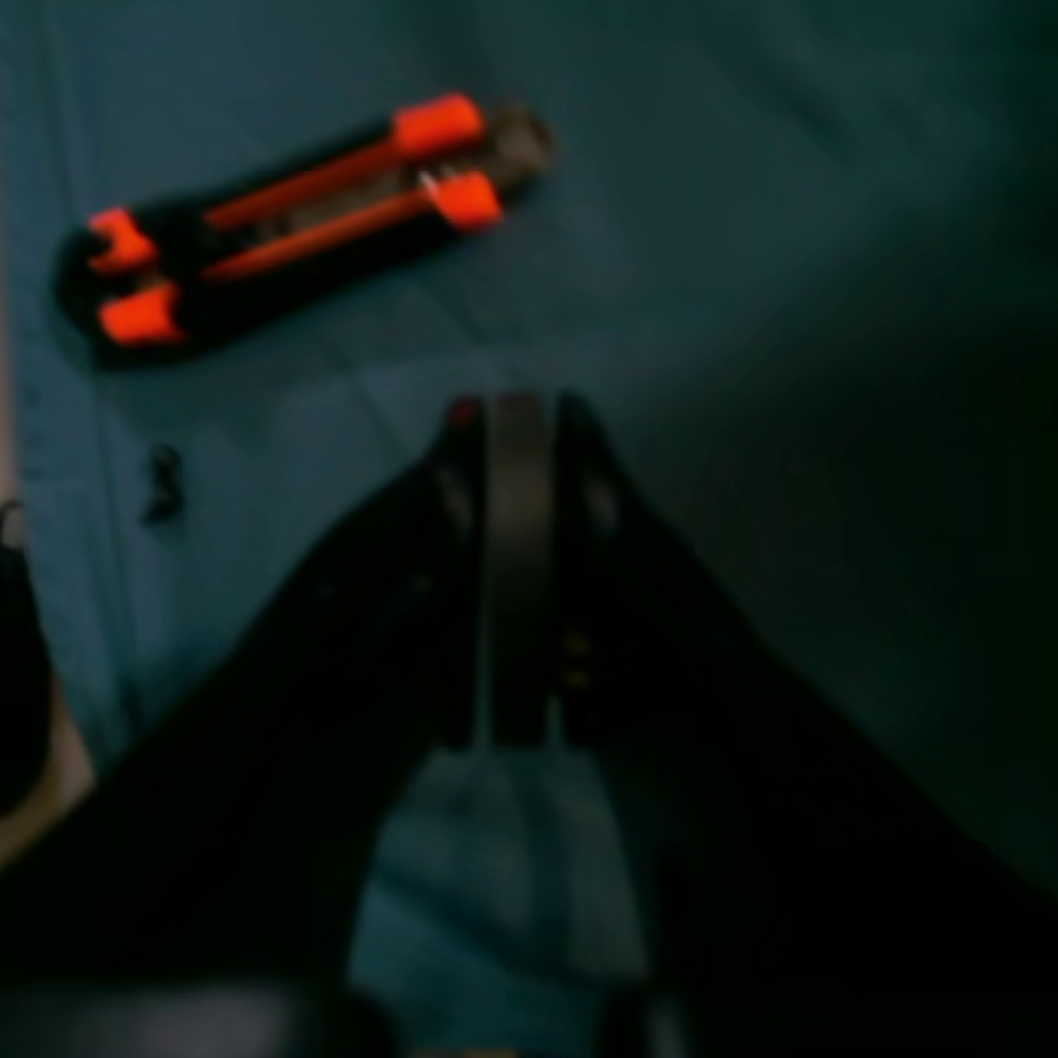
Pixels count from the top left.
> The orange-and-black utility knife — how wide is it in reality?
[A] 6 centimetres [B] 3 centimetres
B
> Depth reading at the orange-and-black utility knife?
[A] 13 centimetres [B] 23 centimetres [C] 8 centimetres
B
